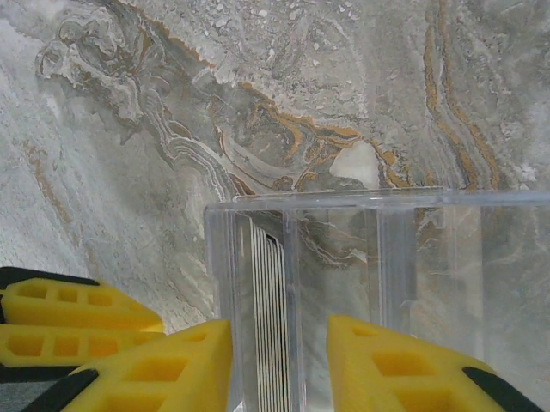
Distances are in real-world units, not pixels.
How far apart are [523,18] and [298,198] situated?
10.1cm

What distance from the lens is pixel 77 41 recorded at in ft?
0.668

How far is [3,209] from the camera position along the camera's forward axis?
246mm

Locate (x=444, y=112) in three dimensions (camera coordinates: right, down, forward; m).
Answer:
(0.062, -0.035, 0.123)

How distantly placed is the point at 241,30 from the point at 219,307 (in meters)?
0.134

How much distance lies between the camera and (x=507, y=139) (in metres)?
0.115

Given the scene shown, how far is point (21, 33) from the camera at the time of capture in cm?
22.7

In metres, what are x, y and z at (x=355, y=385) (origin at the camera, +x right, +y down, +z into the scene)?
(0.015, 0.035, 0.064)

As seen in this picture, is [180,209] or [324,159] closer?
[324,159]

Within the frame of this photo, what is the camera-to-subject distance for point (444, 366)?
6.4cm

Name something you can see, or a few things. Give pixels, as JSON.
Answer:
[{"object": "clear box", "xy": [429, 257]}]

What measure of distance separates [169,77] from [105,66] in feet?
0.165

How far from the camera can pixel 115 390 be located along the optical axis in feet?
0.192

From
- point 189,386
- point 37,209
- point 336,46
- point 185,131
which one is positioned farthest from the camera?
point 37,209

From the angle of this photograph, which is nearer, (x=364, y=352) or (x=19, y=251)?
(x=364, y=352)

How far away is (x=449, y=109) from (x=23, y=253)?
0.913 ft

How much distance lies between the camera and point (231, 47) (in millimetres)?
159

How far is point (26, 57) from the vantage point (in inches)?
8.88
